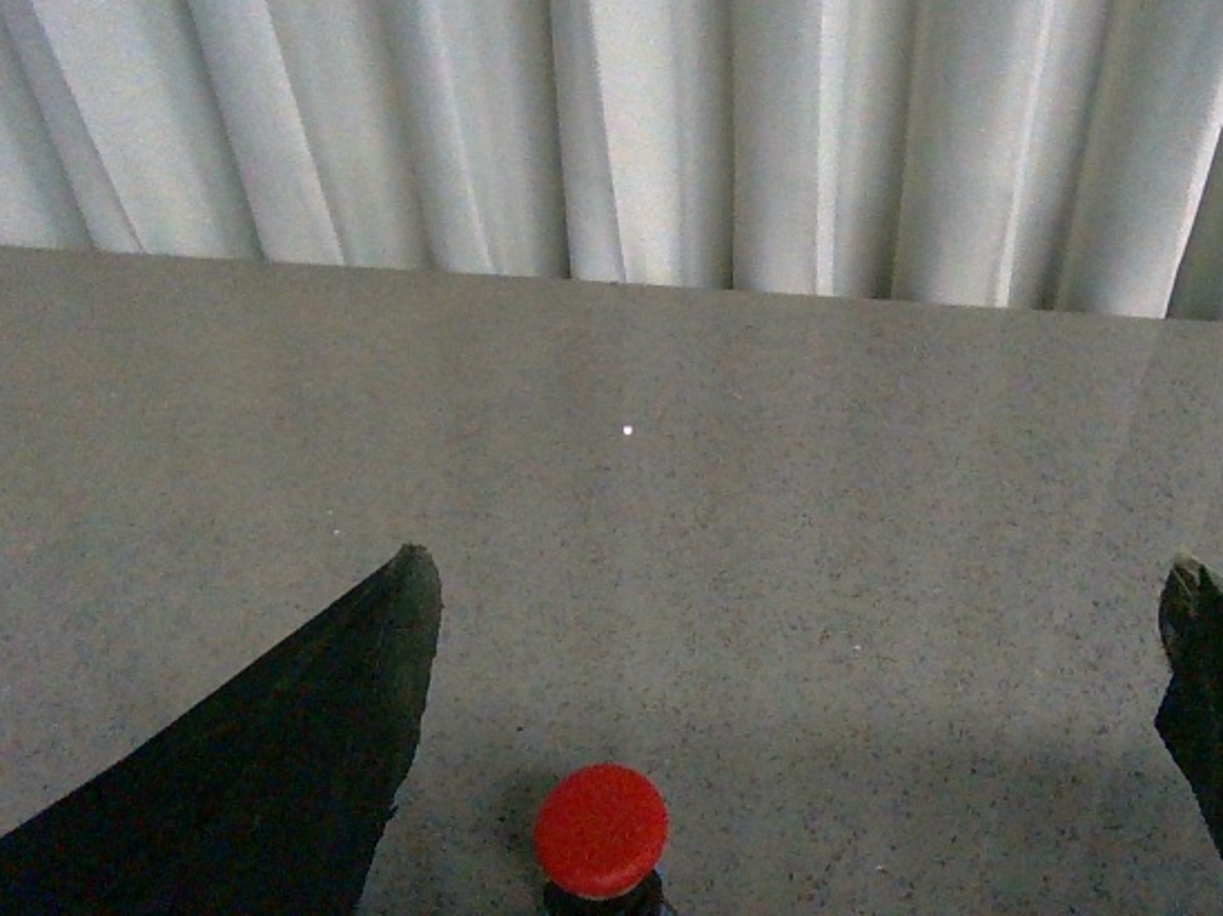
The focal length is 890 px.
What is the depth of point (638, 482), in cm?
51.0
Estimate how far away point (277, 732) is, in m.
0.07
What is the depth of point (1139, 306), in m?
0.67
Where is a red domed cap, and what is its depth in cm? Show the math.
Position in the image: (598, 825)
Edge pixels: (546, 804), (658, 859)
Span in pixels = √((658 − 546)² + (859 − 804)²) = 125 px
Actual span ≈ 3.6 cm
Distance from the camera = focal length × actual span / span in pixels = 890 × 3.6 / 125 = 25.6 cm
